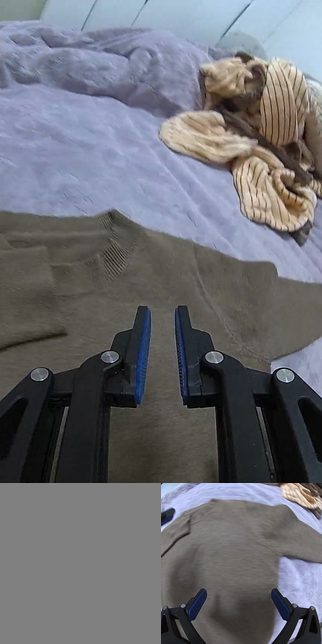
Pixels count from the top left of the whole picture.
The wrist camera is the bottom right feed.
viewer distance to the olive-brown knit sweater at pixel [228, 552] (mm): 148
real distance the surface at [266, 610] to the surface at [244, 520] (mm): 204
the lilac bed cover at pixel [302, 582] depth (from camera) (mm): 132
more distant: the surface at [194, 527] or the surface at [266, 610]: surface at [194, 527]
depth at the surface at [191, 592] (mm): 142
closest to lens, the surface at [244, 520] or the surface at [274, 611]: surface at [274, 611]
the surface at [235, 519] depth (from camera) (mm): 161
depth reading for the surface at [245, 513] (mm): 162
